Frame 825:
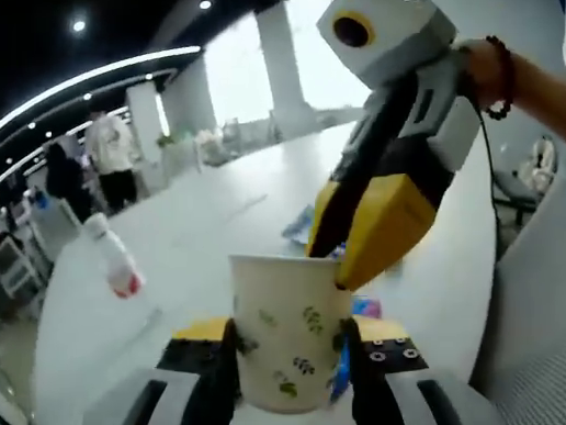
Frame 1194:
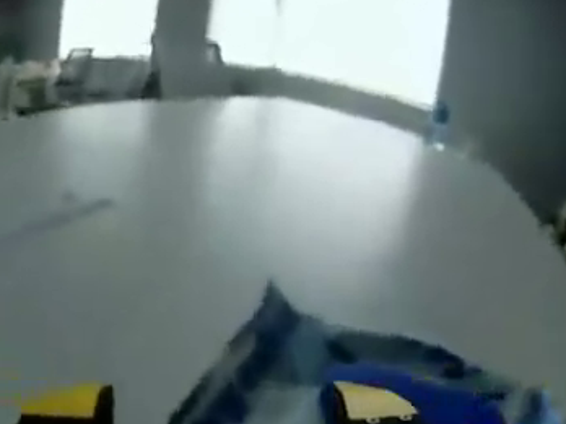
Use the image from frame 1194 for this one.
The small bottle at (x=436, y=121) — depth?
1.457 m.
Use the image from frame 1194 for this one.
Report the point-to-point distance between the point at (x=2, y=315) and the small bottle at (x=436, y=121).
1.656 m.
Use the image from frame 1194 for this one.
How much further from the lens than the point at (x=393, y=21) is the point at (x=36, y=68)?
0.416 m.
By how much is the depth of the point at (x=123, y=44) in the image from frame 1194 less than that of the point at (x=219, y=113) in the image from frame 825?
1.270 m.
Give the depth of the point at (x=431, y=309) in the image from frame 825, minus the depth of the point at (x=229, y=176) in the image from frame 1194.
-0.213 m.
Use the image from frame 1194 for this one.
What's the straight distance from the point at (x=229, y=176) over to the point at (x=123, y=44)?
3.186 m.
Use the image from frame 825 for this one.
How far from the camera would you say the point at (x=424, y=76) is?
0.094 m.
